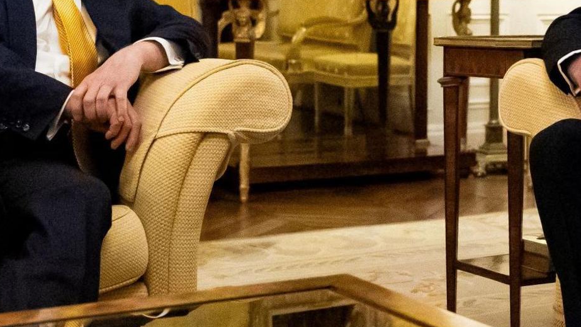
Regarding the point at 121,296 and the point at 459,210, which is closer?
the point at 121,296

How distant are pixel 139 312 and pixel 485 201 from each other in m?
3.55

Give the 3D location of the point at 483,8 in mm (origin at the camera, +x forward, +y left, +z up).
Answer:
(6421, -1009, 813)

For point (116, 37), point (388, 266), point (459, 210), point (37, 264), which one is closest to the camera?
point (37, 264)

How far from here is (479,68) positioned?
124 inches

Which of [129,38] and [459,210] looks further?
[459,210]

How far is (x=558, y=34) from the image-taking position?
268 centimetres

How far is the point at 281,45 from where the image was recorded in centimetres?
569

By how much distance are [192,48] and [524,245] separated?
102cm

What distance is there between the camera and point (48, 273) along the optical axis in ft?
7.54

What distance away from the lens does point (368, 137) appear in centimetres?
594

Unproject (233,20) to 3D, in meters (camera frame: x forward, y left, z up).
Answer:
(5.25, 0.24, 0.60)

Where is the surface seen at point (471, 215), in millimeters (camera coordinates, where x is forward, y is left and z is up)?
(4903, -719, -207)

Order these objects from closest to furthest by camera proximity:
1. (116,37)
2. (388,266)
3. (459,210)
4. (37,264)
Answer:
(37,264) → (116,37) → (388,266) → (459,210)

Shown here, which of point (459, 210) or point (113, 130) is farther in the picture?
point (459, 210)

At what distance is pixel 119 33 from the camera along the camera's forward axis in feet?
9.41

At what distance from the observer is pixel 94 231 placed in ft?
7.74

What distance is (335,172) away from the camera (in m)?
5.54

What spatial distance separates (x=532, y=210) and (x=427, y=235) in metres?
0.77

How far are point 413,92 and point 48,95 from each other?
11.9 feet

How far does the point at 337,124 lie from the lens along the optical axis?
19.4 ft

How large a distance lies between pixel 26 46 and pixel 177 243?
563 millimetres

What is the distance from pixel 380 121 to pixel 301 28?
0.62 meters
